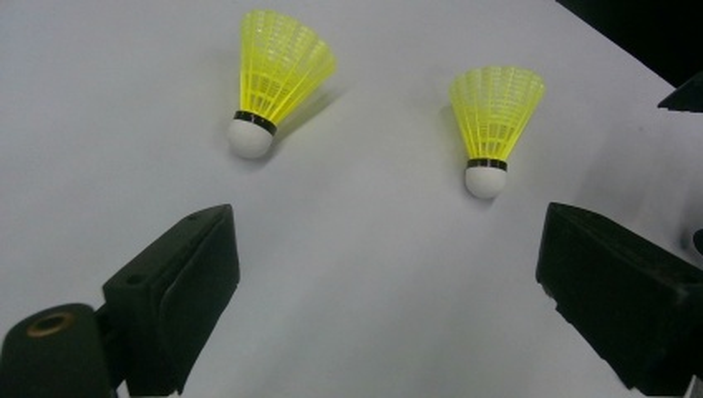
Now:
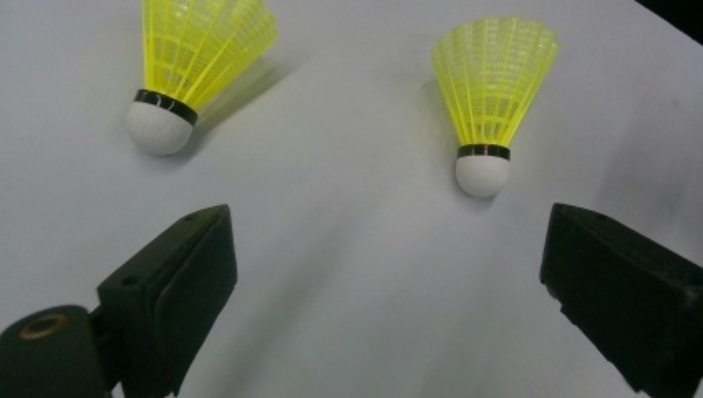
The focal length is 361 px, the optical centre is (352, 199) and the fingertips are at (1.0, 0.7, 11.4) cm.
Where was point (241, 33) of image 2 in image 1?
[313, 71]
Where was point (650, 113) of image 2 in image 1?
[620, 137]
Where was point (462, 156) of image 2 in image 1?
[470, 166]
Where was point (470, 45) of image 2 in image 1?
[479, 85]
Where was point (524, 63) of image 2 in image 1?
[519, 100]
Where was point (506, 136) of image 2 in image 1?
[504, 153]
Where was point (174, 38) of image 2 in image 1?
[268, 75]
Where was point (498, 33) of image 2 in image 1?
[500, 78]
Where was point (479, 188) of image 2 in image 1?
[483, 191]
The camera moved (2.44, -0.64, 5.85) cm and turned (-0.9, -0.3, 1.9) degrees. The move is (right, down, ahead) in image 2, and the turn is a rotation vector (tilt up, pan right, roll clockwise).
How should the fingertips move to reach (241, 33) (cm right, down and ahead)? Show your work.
In image 1: (313, 71)
Lens distortion: small
Without the rotation = (313, 71) rotated by (0.9, 0.3, -1.9) degrees = (310, 66)
Shift in x = 310 − 241 = 69 px
Pixels from centre = 310 − 352 = -42 px
Depth = (focal length × move right − pixels from centre × move ahead) ÷ shift = (361 × 2.44 − (-42) × 5.85) ÷ 69 = (880.84 − (-245.7)) ÷ 69 = 1126.54 ÷ 69 = 16.3 cm
Right of the camera = (x − centre x) × depth ÷ focal length = (241 − 352) × 16.3 ÷ 361 = -5.0 cm
Down from the camera = (y − centre y) × depth ÷ focal length = (33 − 199) × 16.3 ÷ 361 = -7.5 cm
Offset = (right, down, depth) − fingertips = (-5.0, -7.5, 16.3) − (1.0, 0.7, 11.4) = (-6.0, -8.2, 4.9) cm
Between the fingers? no
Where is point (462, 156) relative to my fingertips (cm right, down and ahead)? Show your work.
In image 1: (470, 166)
Lens distortion: small
Without the rotation = (470, 166) rotated by (0.9, 0.3, -1.9) degrees = (471, 156)
Shift in x = 471 − 462 = 9 px, too small to triangulate
Estimated depth ≈ 18.3 cm
Right of the camera = (x − centre x) × depth ÷ focal length = (462 − 352) × 18.3 ÷ 361 = 5.6 cm
Down from the camera = (y − centre y) × depth ÷ focal length = (156 − 199) × 18.3 ÷ 361 = -2.2 cm
Offset = (right, down, depth) − fingertips = (5.6, -2.2, 18.3) − (1.0, 0.7, 11.4) = (4.6, -2.9, 6.9) cm
Between the fingers? no
